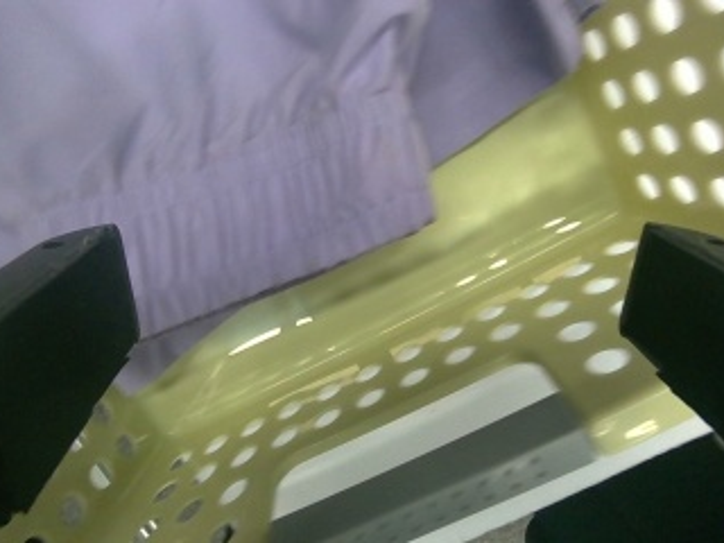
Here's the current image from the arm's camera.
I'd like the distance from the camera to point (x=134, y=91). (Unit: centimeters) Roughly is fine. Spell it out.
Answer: fifteen centimetres
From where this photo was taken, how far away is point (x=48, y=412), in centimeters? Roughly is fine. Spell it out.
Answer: six centimetres
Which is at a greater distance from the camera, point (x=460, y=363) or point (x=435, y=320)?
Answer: point (x=435, y=320)
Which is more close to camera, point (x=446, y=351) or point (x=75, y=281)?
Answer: point (x=75, y=281)
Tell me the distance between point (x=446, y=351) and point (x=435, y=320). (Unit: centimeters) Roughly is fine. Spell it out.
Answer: two centimetres
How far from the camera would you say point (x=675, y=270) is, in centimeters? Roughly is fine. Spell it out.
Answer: eight centimetres
